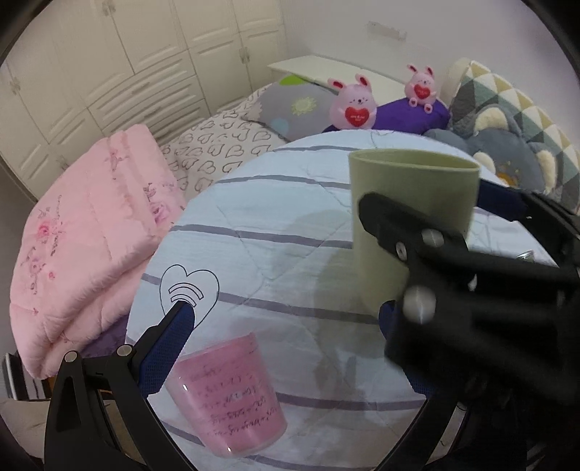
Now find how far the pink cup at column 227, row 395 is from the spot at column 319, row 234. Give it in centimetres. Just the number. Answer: 14.5
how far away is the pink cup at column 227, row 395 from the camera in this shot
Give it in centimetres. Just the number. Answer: 9.3
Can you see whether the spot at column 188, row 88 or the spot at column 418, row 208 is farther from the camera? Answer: spot at column 188, row 88
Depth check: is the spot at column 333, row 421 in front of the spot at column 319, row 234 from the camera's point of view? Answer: Yes.
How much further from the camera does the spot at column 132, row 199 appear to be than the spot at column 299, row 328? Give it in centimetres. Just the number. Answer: 40.7
